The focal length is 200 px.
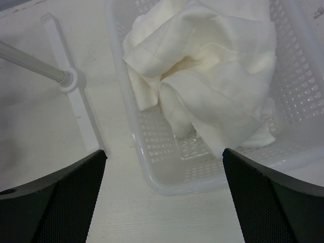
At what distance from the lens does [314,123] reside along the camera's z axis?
0.877 ft

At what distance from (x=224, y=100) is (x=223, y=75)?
0.03 meters

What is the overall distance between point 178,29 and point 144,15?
12.4 cm

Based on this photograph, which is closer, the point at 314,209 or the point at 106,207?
the point at 314,209

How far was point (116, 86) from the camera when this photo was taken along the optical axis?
1.383 feet

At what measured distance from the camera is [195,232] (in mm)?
347

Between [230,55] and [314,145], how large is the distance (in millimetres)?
151

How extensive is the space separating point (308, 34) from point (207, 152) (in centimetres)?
22.3

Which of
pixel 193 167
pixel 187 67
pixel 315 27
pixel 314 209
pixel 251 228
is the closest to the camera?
pixel 314 209

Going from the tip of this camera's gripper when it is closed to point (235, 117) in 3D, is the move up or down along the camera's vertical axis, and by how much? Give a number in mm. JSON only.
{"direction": "up", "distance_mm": 26}

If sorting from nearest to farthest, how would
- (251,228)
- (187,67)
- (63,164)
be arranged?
(251,228), (187,67), (63,164)

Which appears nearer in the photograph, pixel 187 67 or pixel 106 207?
pixel 187 67

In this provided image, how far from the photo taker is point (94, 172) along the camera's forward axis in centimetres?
12.6

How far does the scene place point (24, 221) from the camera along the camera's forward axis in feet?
0.21

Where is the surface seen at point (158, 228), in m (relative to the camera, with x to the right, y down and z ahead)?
(-0.014, 0.191, 0.362)

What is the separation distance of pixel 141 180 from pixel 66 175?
298 millimetres

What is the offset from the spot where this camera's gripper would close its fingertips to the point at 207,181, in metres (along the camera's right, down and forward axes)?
(0.055, 0.056, 0.108)

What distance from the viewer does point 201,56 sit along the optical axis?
29.7 centimetres

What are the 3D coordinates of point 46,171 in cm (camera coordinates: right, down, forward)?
(-26.1, 10.3, 43.0)

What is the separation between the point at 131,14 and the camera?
350 millimetres

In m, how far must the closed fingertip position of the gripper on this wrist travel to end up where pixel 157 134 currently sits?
0.18

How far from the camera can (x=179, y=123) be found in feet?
1.01

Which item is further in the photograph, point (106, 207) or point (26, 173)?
point (26, 173)

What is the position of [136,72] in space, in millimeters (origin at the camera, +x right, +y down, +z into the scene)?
(-43, -76, 292)

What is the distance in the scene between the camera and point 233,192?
0.414 feet

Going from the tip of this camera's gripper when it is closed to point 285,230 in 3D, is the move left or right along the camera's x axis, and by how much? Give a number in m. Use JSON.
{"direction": "right", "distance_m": 0.045}

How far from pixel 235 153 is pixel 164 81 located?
17.9 centimetres
